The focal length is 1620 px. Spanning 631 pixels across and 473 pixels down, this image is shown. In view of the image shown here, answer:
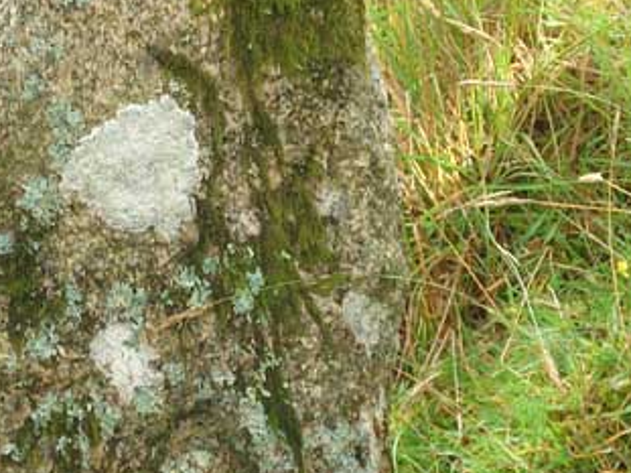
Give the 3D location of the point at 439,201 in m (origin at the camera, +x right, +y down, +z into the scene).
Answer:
(0.27, -0.07, 3.56)

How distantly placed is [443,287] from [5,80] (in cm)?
151

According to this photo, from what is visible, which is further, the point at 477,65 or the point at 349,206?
the point at 477,65

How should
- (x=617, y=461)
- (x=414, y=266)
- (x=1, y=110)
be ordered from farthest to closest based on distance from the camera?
1. (x=414, y=266)
2. (x=617, y=461)
3. (x=1, y=110)

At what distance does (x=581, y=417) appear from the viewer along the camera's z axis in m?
2.91

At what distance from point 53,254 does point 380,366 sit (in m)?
0.49

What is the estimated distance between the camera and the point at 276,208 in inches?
86.6

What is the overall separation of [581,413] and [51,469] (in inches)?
44.3

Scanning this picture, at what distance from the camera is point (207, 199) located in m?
2.17

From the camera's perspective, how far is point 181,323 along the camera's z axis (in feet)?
7.06

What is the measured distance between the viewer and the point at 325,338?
2.21 m

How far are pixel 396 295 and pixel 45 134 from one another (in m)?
0.54

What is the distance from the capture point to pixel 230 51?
218cm

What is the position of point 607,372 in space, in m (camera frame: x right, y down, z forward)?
(0.53, 0.25, 2.99)

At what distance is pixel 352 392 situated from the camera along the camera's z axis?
2228mm

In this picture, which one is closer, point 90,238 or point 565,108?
point 90,238

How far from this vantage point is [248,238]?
7.16ft

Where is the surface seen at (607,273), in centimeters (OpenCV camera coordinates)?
(59, 7, 332)

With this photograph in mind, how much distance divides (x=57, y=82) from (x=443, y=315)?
1488 millimetres

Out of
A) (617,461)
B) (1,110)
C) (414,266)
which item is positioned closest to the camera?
(1,110)

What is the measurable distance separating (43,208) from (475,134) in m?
1.65

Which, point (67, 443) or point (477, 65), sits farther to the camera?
point (477, 65)

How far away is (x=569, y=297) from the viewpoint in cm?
334
